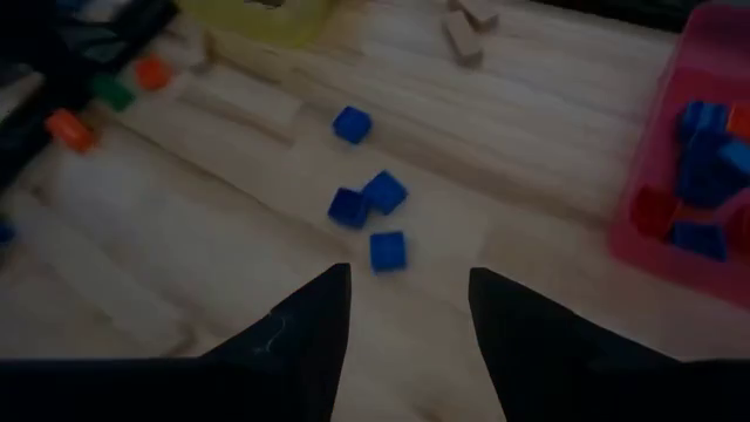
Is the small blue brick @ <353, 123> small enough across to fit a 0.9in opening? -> no
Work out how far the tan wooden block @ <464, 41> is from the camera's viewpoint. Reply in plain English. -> The distance between the lens and the tan wooden block @ <464, 41> is 18.2in.
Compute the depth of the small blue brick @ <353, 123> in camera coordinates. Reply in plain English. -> The range from the camera to the small blue brick @ <353, 123> is 16.4in.
